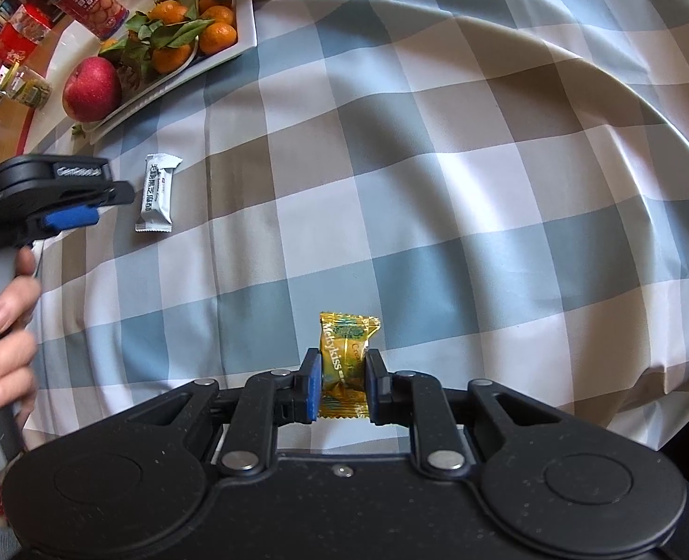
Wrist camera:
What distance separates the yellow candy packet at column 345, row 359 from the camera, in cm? about 14.0 cm
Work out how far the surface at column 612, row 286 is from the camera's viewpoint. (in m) about 0.191 m
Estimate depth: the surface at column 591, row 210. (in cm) about 20.5 cm
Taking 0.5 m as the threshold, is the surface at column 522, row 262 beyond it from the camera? no
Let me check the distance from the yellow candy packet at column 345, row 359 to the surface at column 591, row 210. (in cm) about 20.9 cm
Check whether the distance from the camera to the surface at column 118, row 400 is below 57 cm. yes
